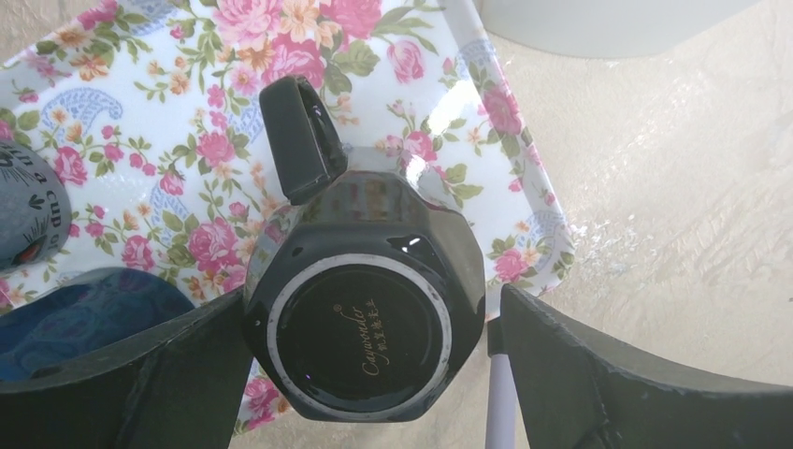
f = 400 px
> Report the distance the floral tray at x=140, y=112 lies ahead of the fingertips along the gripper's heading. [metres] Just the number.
0.091
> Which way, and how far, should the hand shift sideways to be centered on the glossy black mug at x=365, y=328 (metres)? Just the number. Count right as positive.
-0.002
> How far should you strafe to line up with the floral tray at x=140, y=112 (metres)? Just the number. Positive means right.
-0.120
